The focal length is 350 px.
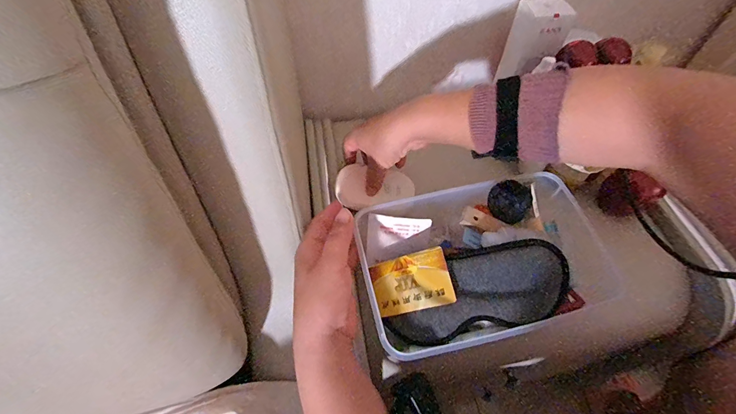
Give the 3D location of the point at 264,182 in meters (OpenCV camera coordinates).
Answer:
(-0.093, -0.022, 0.313)

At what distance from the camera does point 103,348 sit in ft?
1.052

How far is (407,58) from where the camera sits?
0.522 metres

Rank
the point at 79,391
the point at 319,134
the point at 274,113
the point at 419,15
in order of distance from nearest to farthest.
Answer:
the point at 274,113 → the point at 79,391 → the point at 419,15 → the point at 319,134

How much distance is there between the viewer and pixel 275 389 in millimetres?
393

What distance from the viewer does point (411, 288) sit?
34.5 cm

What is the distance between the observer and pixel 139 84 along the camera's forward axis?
240 mm

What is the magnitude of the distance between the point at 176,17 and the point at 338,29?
29.4 centimetres

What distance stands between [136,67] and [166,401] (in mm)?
310

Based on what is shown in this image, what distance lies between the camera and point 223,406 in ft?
1.160

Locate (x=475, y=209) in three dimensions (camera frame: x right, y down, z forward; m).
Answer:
(0.116, 0.003, 0.372)

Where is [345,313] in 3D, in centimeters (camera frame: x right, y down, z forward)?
(-1.9, 9.5, 30.7)

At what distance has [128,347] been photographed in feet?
1.073

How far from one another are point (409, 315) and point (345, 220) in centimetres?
11.6

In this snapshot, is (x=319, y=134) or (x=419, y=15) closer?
(x=419, y=15)

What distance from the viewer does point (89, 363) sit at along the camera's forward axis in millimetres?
321

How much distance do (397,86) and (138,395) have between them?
510 millimetres

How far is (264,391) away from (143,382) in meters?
0.118

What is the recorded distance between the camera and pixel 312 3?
43.8 cm

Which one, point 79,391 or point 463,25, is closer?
point 79,391

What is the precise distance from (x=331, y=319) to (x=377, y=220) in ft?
0.393

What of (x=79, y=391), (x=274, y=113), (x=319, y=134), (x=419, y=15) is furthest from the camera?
(x=319, y=134)

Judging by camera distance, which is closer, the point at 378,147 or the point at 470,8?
the point at 378,147
